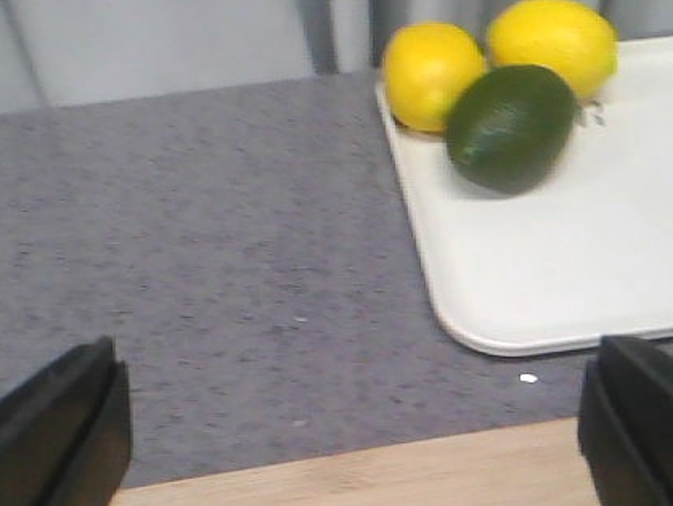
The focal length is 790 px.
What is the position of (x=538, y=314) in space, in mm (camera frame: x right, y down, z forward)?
(96, 29, 376)

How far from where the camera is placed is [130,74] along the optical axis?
0.55 metres

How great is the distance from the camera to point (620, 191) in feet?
1.45

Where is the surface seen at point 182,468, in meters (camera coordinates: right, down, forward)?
(-0.062, 0.086, 0.325)

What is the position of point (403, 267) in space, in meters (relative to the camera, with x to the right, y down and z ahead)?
(0.035, 0.007, 0.407)

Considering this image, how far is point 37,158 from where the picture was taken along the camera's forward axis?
503 millimetres

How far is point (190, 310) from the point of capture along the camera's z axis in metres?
0.39

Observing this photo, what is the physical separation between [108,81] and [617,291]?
36.8cm

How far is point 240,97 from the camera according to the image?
1.803 feet

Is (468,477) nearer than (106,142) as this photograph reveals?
Yes

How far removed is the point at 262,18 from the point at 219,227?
174 mm

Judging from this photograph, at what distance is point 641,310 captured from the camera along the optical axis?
1.219 ft

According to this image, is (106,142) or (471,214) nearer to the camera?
(471,214)

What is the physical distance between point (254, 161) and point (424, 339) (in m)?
0.18

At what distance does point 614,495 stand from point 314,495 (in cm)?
20.7

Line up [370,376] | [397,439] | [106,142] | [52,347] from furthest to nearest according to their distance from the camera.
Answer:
1. [106,142]
2. [52,347]
3. [370,376]
4. [397,439]

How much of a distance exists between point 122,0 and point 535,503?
400 millimetres

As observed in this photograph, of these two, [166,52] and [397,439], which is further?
[166,52]

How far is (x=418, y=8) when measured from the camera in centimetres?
57.3

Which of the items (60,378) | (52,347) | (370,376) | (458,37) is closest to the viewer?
(60,378)

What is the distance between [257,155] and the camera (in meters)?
0.49

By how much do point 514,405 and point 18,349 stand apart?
231 millimetres

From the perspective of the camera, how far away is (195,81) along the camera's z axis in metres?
0.56
